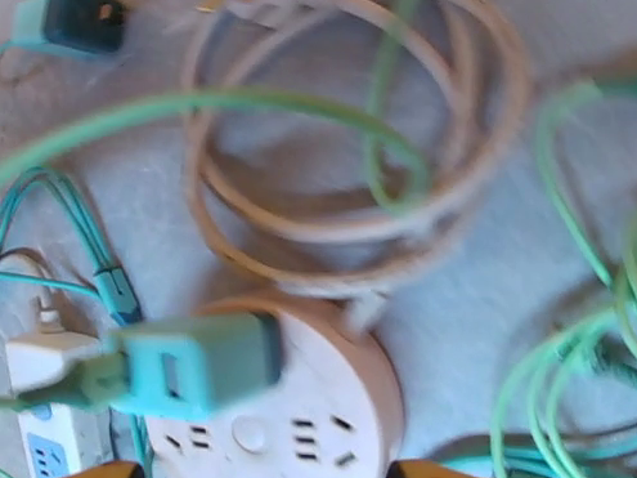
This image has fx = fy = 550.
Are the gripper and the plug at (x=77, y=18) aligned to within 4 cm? no
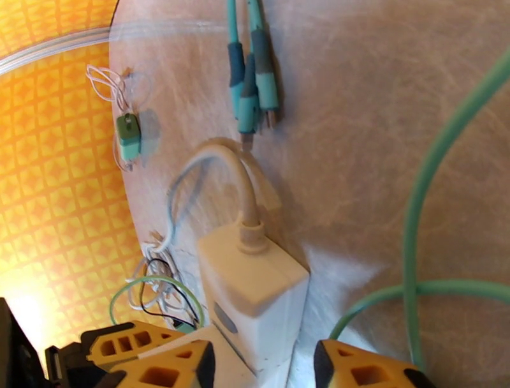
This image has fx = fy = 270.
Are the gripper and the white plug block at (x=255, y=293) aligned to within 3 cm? yes
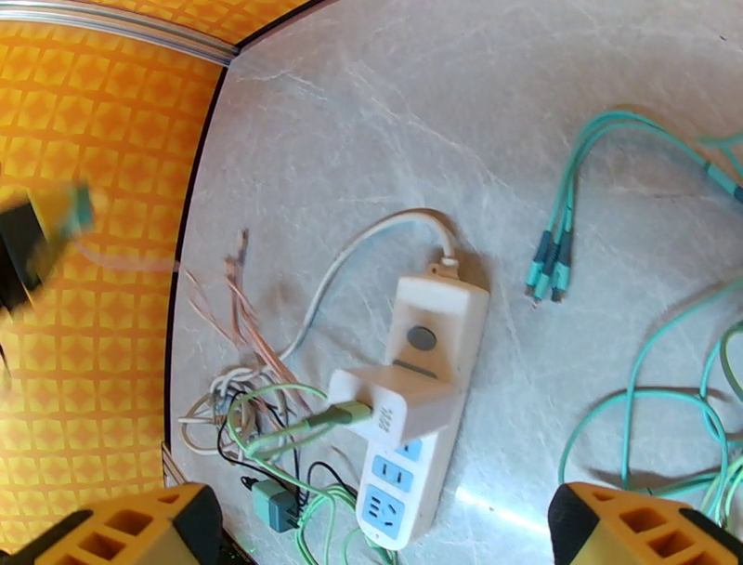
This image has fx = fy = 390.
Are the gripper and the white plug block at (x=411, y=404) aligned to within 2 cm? no
